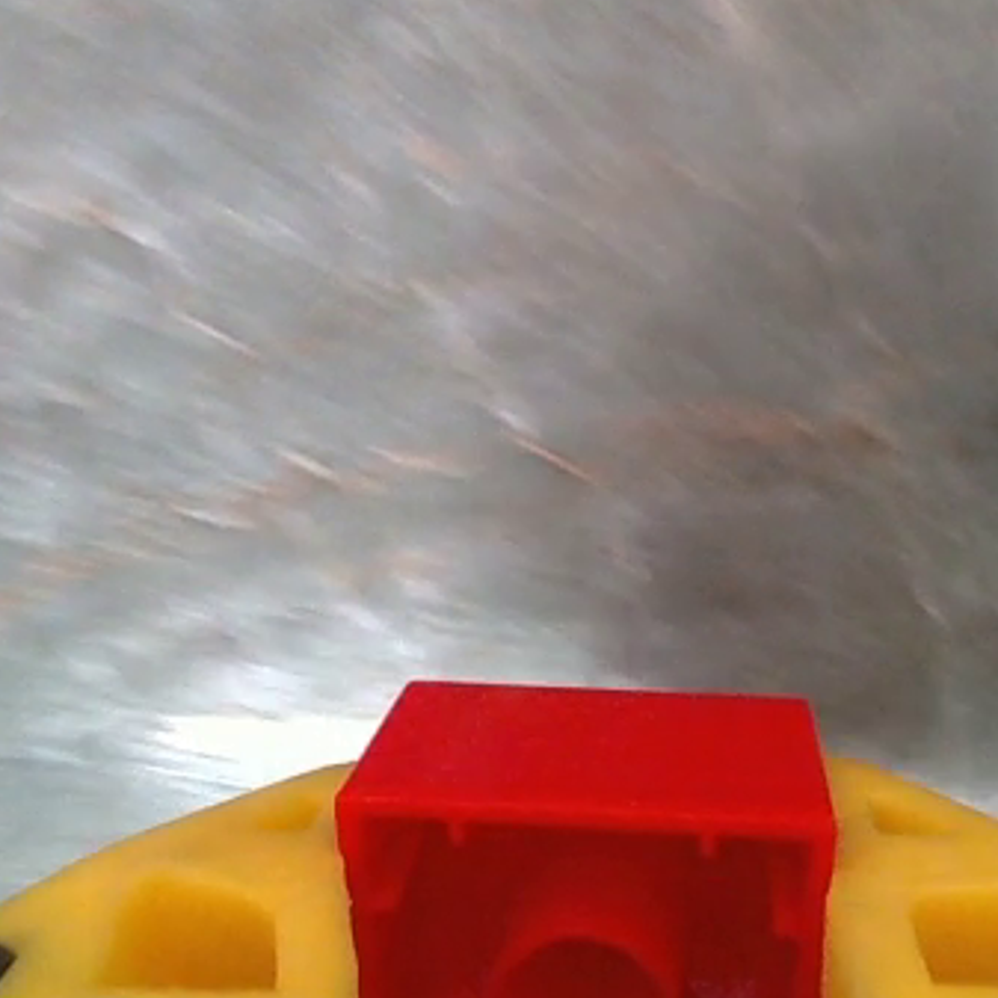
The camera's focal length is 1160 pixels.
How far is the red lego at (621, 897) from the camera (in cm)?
7.1
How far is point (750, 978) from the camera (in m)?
0.073
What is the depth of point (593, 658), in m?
0.127
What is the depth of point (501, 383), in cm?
12.5
